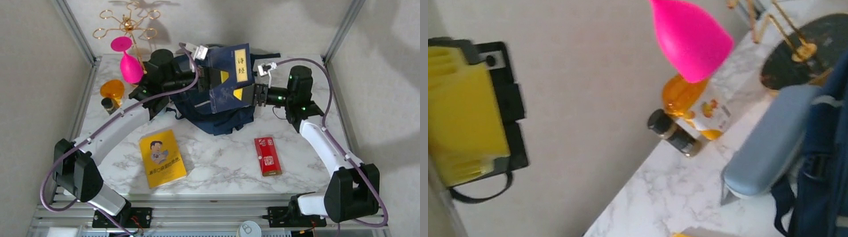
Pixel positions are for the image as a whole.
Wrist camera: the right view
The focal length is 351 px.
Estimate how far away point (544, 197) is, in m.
0.81
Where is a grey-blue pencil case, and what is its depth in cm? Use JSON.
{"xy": [771, 144], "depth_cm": 45.5}
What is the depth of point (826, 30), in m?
0.53
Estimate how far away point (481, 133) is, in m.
0.12
